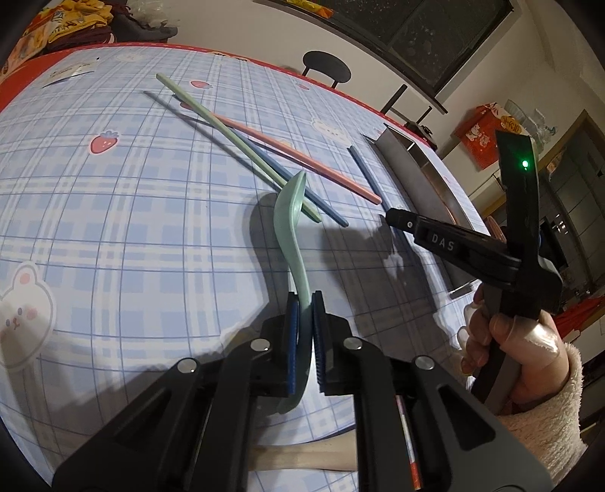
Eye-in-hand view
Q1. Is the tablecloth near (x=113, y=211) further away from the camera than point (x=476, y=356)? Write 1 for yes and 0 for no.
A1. 0

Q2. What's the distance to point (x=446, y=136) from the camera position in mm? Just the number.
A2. 1658

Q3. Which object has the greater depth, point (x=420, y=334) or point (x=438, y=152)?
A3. point (x=438, y=152)

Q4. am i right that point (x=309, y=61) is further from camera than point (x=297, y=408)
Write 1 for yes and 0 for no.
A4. 1

